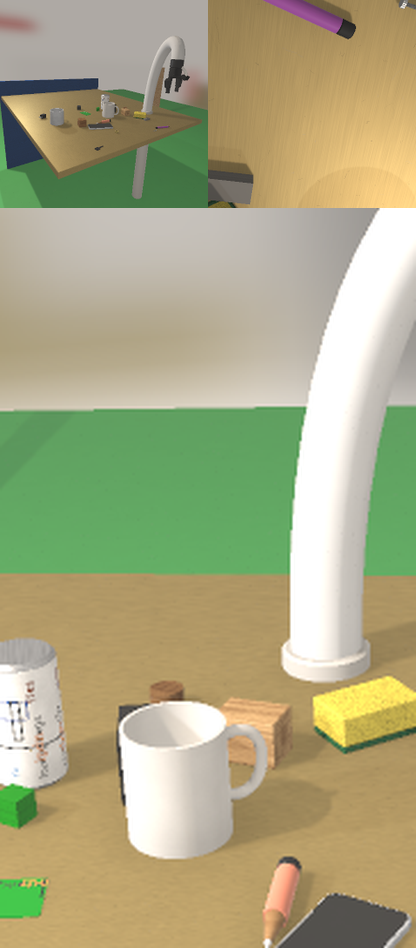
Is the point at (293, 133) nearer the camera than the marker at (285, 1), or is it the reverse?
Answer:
the marker at (285, 1)
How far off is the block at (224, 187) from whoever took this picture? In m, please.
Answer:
0.363 m
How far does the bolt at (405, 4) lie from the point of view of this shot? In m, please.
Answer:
0.320 m
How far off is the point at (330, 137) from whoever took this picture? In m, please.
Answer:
0.367 m
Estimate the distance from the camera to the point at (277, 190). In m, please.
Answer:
0.384 m
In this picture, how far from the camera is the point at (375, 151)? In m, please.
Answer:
0.376 m
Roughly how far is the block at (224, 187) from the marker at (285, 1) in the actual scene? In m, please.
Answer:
0.153 m
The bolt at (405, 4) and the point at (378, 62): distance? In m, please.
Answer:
0.046 m
